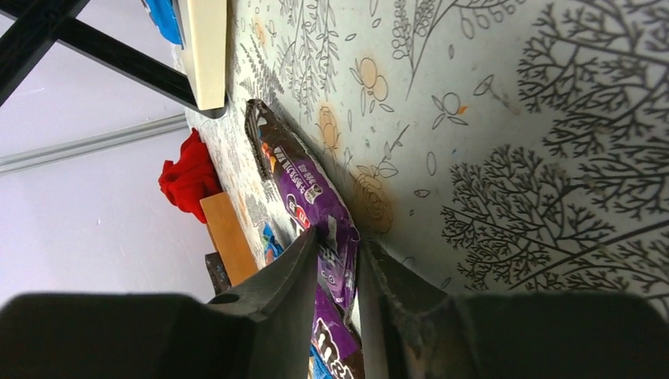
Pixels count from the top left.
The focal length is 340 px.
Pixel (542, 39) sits 6.1 centimetres from the camera.
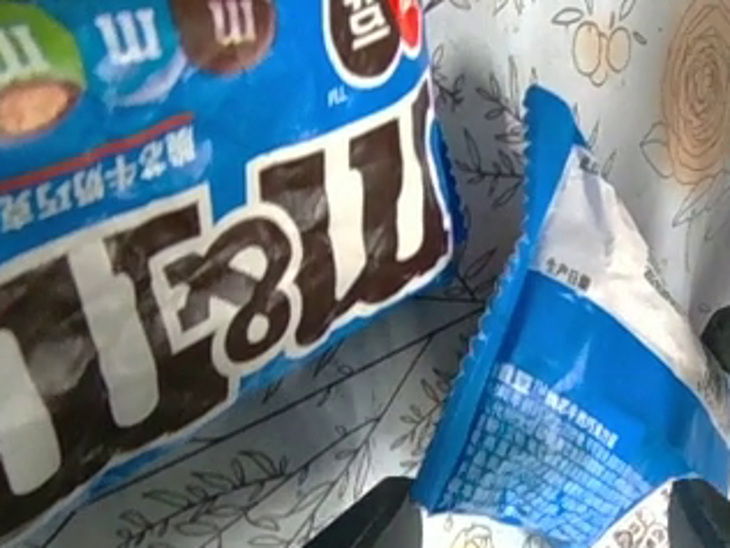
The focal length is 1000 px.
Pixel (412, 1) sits 11.5 centimetres from the camera.
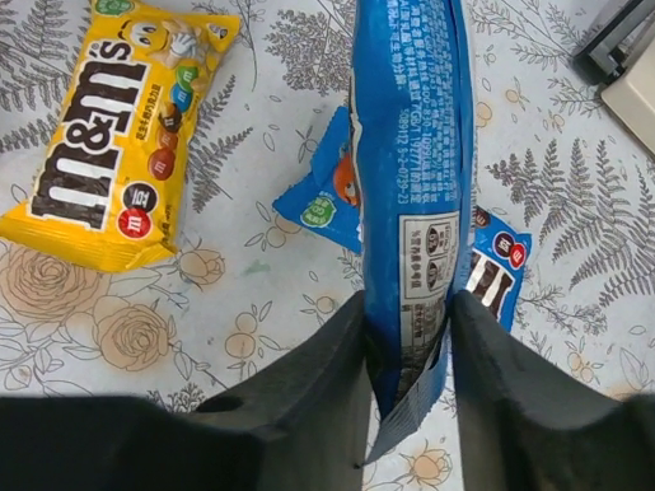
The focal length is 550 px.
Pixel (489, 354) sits 9.5 centimetres from the camera.
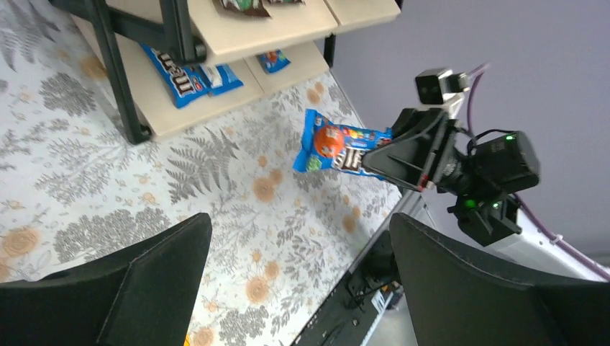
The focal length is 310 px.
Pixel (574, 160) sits 64.3 centimetres from the camera.
